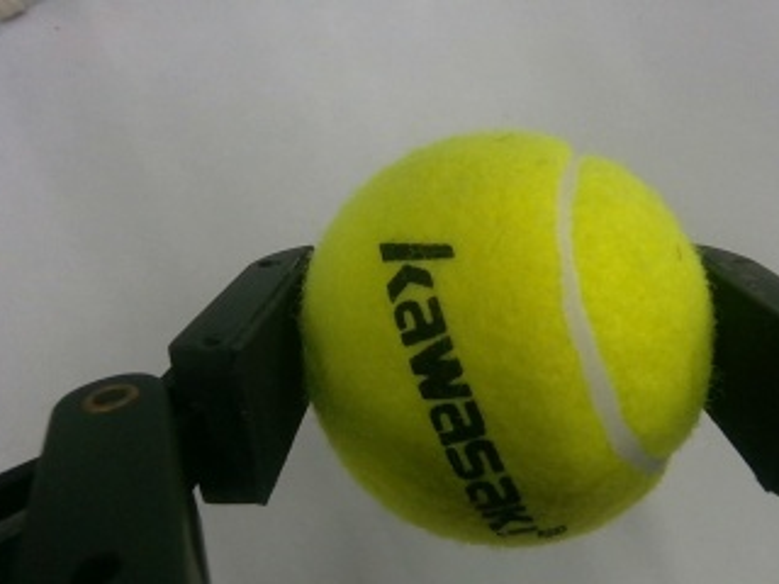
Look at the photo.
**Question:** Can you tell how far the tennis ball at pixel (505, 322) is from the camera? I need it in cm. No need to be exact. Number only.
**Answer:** 7

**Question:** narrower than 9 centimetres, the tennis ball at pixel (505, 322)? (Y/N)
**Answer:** Y.

